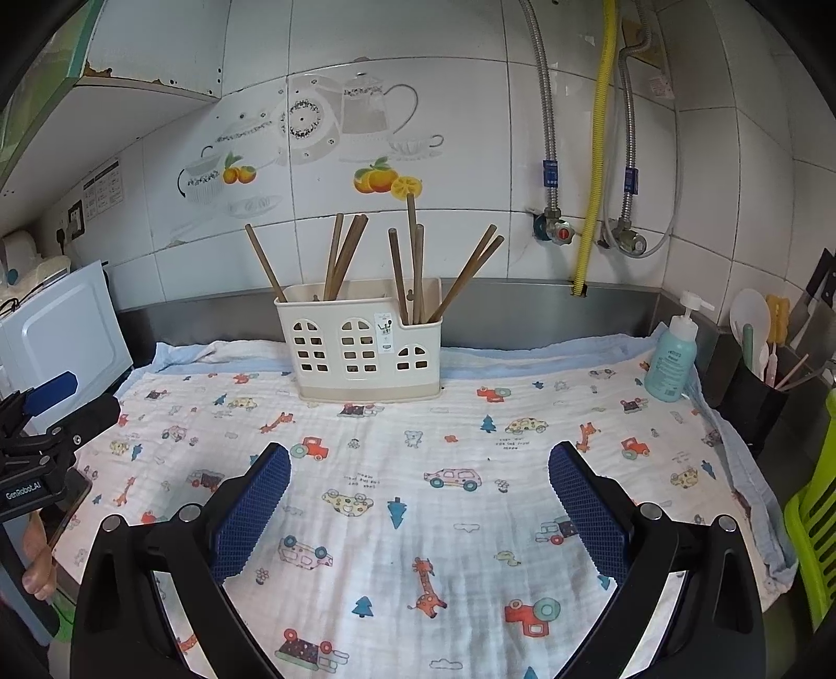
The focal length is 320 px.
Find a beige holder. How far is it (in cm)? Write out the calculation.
Pixel: (352, 350)
Endpoints: (288, 345), (439, 337)
Apparent span = √((439 − 288)² + (345 − 337)²) = 151 px
Real span ≈ 18.6 cm
Distance = focal length × real span / apparent span = 320 × 18.6 / 151 = 39.4 cm
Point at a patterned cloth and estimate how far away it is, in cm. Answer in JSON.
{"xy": [419, 545], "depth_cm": 23.8}
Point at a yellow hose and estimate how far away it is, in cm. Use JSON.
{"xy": [599, 133], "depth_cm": 31.2}
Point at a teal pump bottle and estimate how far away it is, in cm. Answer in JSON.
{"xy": [674, 356], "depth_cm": 34.6}
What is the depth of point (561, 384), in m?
0.422
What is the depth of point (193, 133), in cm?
34.8
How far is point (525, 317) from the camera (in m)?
0.495
